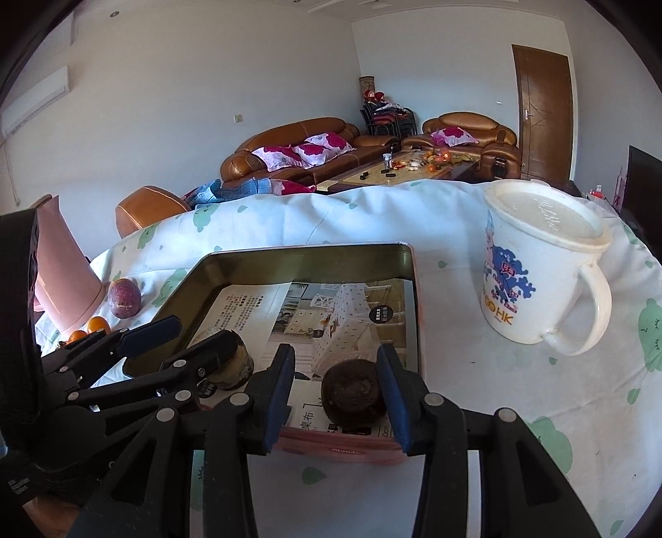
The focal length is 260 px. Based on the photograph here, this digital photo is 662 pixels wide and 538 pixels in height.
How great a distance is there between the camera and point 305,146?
240.0 cm

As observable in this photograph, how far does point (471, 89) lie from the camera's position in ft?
8.120

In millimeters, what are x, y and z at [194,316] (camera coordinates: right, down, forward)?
(-136, 31, 221)

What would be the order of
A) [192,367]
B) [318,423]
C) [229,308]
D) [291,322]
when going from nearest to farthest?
1. [192,367]
2. [318,423]
3. [291,322]
4. [229,308]

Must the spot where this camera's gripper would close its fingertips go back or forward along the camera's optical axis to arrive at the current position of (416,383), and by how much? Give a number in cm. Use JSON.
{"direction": "back", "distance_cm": 4.5}

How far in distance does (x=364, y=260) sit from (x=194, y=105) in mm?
2825

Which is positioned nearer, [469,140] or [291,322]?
[291,322]

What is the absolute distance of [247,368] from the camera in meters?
0.169

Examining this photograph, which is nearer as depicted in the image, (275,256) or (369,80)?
(275,256)

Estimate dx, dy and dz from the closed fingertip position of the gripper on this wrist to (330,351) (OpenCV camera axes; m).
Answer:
(-0.004, 0.012, 0.051)

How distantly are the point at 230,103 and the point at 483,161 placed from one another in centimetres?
291.3

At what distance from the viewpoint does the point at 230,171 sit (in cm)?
221.7

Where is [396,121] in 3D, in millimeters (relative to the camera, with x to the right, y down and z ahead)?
(918, -2399, 3102)

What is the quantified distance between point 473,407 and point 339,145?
3.042 metres

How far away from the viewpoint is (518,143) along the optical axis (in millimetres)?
2553

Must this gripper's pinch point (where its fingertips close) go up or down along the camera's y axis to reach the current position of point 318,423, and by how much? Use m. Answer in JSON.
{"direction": "down", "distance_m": 0.046}

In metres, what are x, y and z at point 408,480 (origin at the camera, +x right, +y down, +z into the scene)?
(0.039, 0.104, 0.102)

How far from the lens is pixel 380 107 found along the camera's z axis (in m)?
3.163

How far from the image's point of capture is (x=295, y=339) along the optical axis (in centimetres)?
19.5

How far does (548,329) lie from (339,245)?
178 millimetres

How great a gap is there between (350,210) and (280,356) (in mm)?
187

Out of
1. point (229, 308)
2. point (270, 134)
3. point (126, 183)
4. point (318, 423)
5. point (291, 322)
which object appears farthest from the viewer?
point (270, 134)

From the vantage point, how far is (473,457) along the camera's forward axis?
0.338 ft

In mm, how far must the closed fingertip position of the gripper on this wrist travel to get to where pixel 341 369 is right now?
11

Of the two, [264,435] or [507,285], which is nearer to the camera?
[264,435]

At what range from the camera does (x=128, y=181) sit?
64.14 inches

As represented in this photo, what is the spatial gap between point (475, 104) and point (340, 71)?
2143mm
